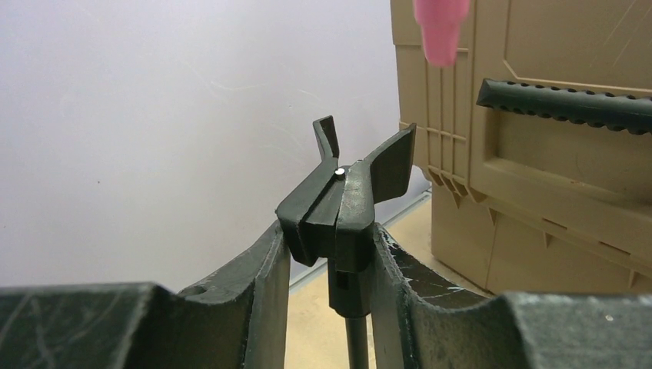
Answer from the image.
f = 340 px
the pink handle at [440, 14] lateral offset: 6.5 cm to the right
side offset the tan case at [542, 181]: 18.2 cm to the right
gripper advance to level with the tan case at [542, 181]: 11.6 cm
